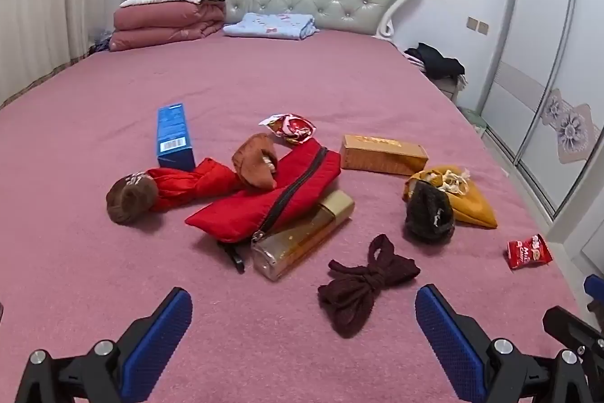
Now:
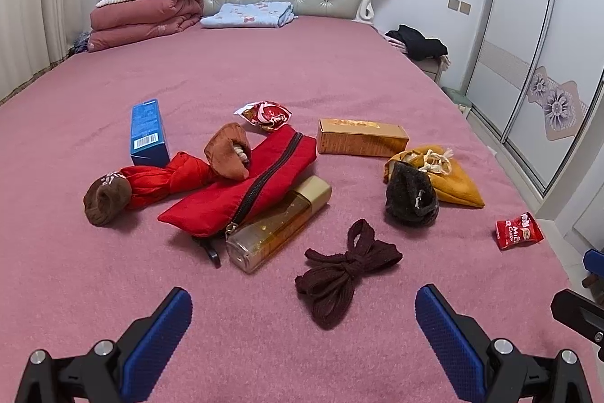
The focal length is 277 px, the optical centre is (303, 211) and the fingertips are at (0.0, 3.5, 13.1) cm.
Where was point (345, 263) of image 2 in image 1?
[367, 275]
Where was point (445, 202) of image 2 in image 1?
[461, 222]
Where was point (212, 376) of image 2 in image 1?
[232, 377]
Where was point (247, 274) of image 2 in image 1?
[271, 281]
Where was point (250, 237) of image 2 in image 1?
[277, 245]
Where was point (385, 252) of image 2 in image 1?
[404, 266]
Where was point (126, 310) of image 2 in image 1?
[146, 307]
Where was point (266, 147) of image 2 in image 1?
[292, 159]
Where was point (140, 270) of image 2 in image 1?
[162, 269]
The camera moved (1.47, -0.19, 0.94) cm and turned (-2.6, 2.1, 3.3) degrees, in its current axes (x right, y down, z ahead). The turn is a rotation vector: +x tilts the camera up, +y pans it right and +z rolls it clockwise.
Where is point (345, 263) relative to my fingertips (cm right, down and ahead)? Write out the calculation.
In image 1: (367, 275)
Lens distortion: too large to triangulate
Depth ≈ 22.1 cm
Right of the camera = (x - centre x) * depth / focal length = (345 - 303) * 22.1 / 277 = 3.4 cm
Down from the camera = (y - centre y) * depth / focal length = (263 - 211) * 22.1 / 277 = 4.1 cm
Offset = (right, down, depth) - fingertips = (3.4, 4.1, 22.1) - (0.0, 3.5, 13.1) = (3.4, 0.6, 9.0) cm
Between the fingers? no
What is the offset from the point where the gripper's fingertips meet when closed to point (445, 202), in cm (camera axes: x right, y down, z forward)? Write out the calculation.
In image 1: (461, 222)
Lens distortion: too large to triangulate
Depth ≈ 32.2 cm
Right of the camera ≈ 18.2 cm
Down from the camera ≈ -1.1 cm
Offset = (right, down, depth) - fingertips = (18.2, -1.1, 32.2) - (0.0, 3.5, 13.1) = (18.2, -4.6, 19.1) cm
Between the fingers? no
